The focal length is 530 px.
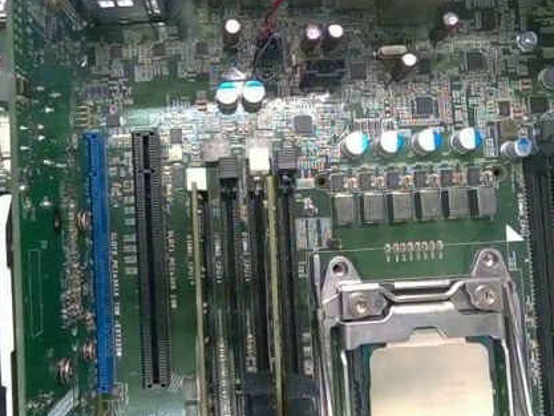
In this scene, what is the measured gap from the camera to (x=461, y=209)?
0.633 feet

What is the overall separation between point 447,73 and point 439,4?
0.092 feet

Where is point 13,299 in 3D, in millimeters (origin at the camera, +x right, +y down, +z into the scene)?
(-61, 21, 118)

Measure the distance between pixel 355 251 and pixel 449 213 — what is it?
37 millimetres

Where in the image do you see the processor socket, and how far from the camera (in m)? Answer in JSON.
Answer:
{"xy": [425, 379], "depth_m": 0.189}

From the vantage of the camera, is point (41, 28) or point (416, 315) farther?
point (416, 315)

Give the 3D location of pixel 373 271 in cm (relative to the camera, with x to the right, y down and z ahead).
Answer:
(3.5, 2.3, 19.5)

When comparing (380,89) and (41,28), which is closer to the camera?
(41,28)

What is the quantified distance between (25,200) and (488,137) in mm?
162

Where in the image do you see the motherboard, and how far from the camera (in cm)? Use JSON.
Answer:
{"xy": [419, 68], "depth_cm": 19.9}

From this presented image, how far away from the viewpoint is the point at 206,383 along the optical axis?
18.0cm

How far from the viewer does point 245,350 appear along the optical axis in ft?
0.618

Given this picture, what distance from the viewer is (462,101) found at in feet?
0.660

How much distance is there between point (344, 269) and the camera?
7.66 inches

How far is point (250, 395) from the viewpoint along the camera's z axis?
0.481 feet

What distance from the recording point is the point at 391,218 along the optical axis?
0.637ft

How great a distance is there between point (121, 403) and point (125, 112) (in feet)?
0.345

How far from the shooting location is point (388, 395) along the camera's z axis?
18.8 cm
